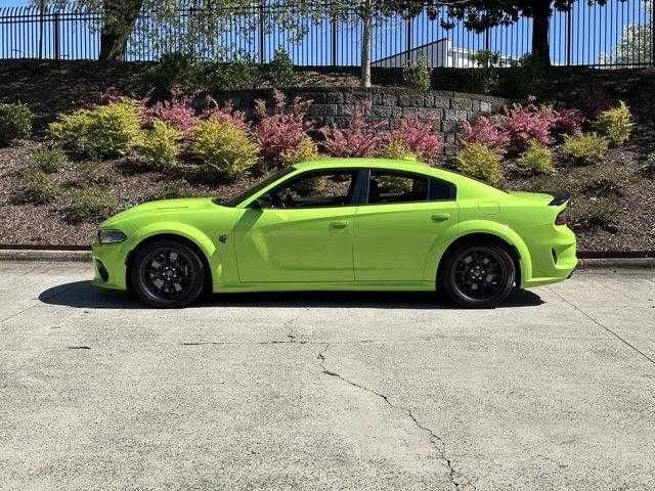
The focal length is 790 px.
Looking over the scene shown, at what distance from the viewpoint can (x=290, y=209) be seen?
7.77 metres

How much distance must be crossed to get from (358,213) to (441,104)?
833cm

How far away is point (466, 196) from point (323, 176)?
1441mm

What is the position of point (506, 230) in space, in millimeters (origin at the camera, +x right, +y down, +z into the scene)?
(1737, -144, 7664)

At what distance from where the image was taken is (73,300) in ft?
27.0

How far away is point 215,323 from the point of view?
711 cm

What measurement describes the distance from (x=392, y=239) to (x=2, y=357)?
143 inches

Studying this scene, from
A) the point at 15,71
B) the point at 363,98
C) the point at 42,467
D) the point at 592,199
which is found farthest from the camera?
the point at 15,71

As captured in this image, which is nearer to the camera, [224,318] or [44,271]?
[224,318]

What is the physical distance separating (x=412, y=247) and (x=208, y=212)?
6.69 feet

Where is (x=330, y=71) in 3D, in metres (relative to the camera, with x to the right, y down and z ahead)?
(0.06, -4.37, 19.75)

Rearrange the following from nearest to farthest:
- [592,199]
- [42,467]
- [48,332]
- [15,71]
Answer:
1. [42,467]
2. [48,332]
3. [592,199]
4. [15,71]

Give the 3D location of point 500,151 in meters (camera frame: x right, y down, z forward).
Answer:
(3.20, -1.73, 14.53)

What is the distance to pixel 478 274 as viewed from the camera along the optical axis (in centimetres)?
776

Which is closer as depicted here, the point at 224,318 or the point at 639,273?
the point at 224,318

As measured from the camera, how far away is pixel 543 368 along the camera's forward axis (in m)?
5.71

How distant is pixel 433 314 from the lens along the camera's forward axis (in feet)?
24.8

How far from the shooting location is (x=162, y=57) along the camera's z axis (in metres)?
17.5

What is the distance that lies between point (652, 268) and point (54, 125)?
10898 millimetres

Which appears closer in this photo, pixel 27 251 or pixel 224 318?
pixel 224 318

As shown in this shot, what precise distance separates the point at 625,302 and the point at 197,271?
14.5 ft

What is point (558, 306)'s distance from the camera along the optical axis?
314 inches

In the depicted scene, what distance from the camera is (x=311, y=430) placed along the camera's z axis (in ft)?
14.6
